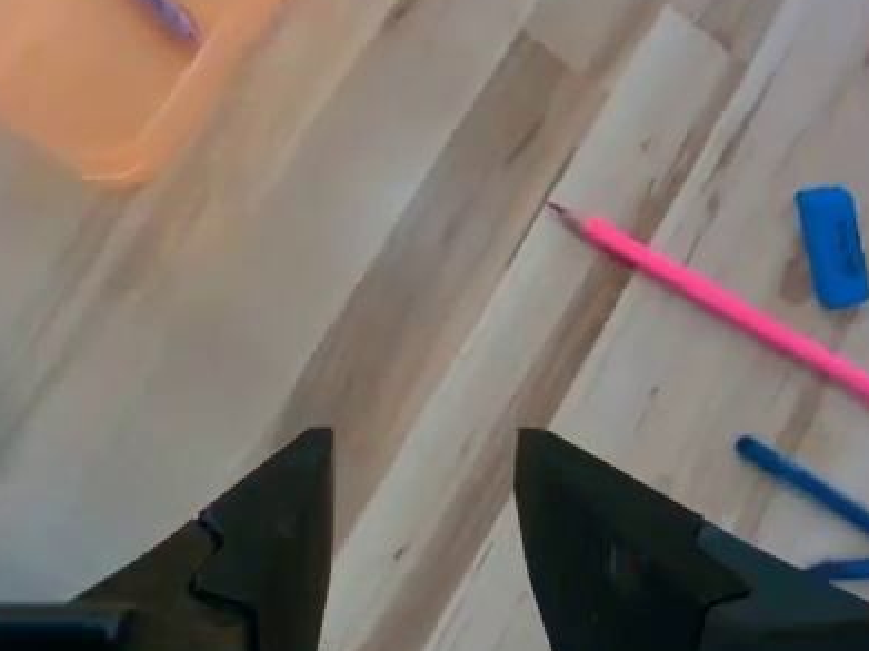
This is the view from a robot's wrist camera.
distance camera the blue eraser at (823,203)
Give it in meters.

Approx. 0.297m.

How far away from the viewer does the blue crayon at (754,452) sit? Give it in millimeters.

Approx. 285mm.

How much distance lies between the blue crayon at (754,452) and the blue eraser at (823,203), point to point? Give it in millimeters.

Approx. 108mm.

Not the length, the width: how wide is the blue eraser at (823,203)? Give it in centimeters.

Approx. 2.4cm.

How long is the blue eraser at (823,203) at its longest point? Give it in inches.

Approx. 2.0in.

